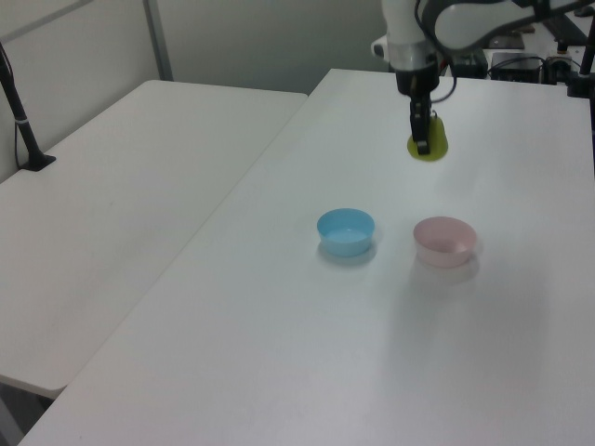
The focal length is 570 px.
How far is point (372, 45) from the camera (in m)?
1.02
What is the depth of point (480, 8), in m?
0.79
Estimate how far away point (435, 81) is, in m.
0.99
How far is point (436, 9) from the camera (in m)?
0.81
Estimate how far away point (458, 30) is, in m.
0.81
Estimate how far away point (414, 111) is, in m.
1.01
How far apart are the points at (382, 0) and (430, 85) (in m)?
0.17
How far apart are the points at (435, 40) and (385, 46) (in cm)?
15.9
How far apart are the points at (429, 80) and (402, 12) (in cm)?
13.6
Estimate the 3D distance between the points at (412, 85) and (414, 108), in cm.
4.4
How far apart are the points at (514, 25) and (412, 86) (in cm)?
22.1
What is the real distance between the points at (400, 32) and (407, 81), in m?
0.09
